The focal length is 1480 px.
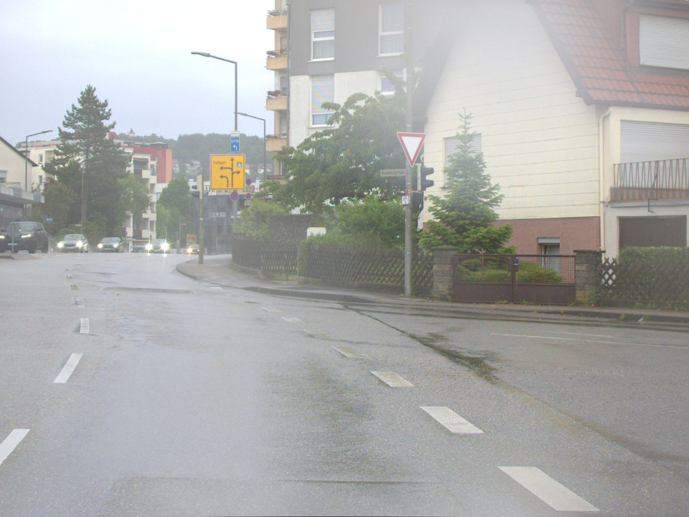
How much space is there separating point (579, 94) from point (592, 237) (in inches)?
129

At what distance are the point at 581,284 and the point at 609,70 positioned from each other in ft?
20.2

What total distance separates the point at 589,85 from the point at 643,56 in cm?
153

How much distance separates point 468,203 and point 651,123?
4654mm

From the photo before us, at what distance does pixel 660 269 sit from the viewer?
1113 inches

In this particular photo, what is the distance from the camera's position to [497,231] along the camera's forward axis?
31.8 metres

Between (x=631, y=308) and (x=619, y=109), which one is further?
(x=619, y=109)

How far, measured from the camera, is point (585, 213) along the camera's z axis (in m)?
33.5

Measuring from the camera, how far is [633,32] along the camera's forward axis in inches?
1333

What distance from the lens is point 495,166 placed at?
32381 millimetres

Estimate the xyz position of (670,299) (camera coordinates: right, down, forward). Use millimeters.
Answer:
(6295, 781, 28587)

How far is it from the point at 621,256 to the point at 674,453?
2249cm

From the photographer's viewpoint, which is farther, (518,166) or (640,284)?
(518,166)

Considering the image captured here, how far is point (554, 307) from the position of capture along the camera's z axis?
2785 cm

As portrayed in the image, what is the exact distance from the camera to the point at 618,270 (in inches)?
1286

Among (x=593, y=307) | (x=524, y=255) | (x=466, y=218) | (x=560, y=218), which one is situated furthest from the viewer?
(x=560, y=218)

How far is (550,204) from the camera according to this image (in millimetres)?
34654

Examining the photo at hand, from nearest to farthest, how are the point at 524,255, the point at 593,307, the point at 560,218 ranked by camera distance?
1. the point at 593,307
2. the point at 524,255
3. the point at 560,218

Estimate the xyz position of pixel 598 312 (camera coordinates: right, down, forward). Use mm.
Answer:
(4612, 975, 26905)

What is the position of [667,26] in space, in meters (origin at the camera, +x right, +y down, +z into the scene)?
(7.43, -5.30, 34.07)

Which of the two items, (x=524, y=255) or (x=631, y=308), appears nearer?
(x=631, y=308)

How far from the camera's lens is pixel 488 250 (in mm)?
32402

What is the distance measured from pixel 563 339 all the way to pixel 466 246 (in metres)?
11.0
